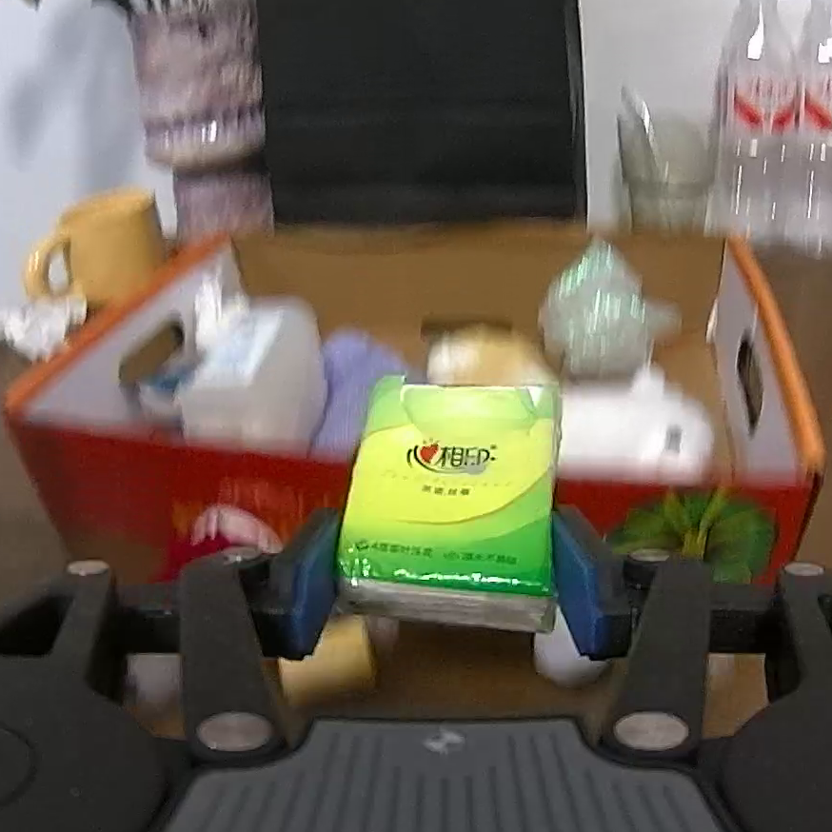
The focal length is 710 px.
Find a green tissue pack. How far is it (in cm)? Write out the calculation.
Location: (452, 484)
Endpoints: (349, 496), (550, 509)
Size in the image = √((550 − 349)² + (509 − 496)²) = 201 px
Real size ≈ 4.2 cm
Distance from the camera = focal length × real size ÷ size in the image = 710 × 4.2 ÷ 201 = 14.8 cm
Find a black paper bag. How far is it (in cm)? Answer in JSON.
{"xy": [421, 32], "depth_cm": 49.2}
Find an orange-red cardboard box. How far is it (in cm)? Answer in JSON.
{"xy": [129, 492], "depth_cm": 27.1}
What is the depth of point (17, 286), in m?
0.897
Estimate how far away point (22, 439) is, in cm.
27.4
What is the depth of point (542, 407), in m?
0.162
